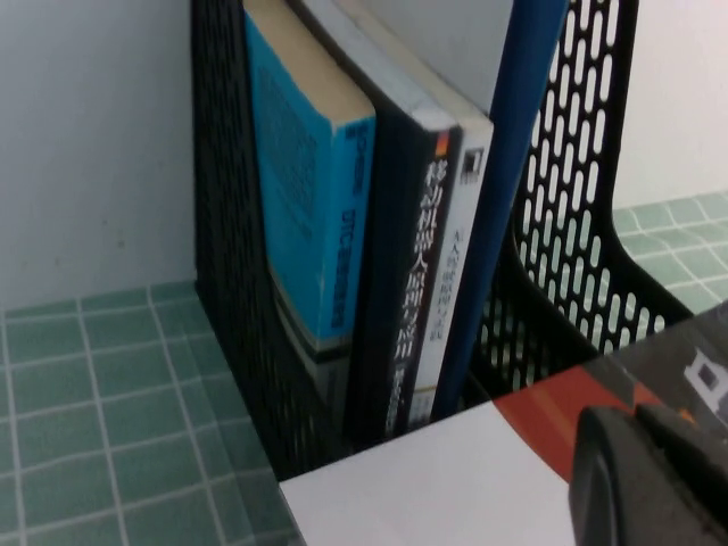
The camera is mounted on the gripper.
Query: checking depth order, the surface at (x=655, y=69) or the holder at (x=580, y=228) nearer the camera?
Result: The holder at (x=580, y=228)
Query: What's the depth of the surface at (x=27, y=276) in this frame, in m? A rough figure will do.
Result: 0.50 m
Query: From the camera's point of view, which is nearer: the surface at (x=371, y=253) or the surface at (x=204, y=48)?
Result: The surface at (x=371, y=253)
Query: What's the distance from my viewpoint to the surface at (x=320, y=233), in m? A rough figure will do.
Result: 0.30 m
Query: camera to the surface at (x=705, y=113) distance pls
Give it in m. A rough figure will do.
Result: 0.77 m
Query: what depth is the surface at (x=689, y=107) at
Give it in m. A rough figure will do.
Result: 0.75 m
